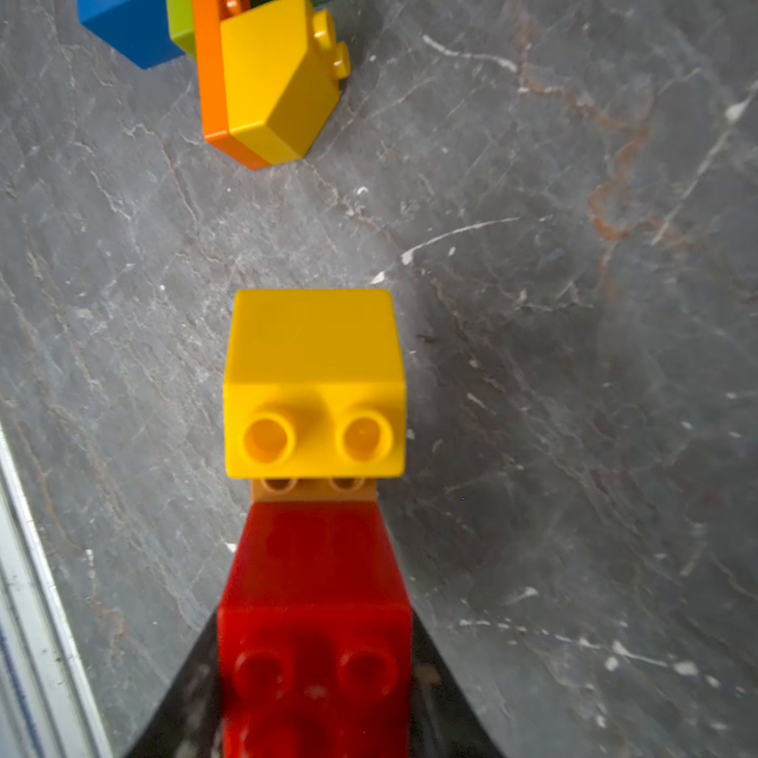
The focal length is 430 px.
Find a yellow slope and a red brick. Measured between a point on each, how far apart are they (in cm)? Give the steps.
Yellow slope: pixel (314, 367), depth ≈ 8.2 cm
Red brick: pixel (314, 570), depth ≈ 7.7 cm
Gap in the image plane ≈ 3.4 cm
Depth gap = 8.2 - 7.7 = 0.5 cm
Straight-line distance = √(gap in the image plane² + depth gap²) = √(3.4² + 0.5²) = 3.4 cm
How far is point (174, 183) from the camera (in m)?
0.181
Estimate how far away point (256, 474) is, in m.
0.082
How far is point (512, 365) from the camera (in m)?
0.145
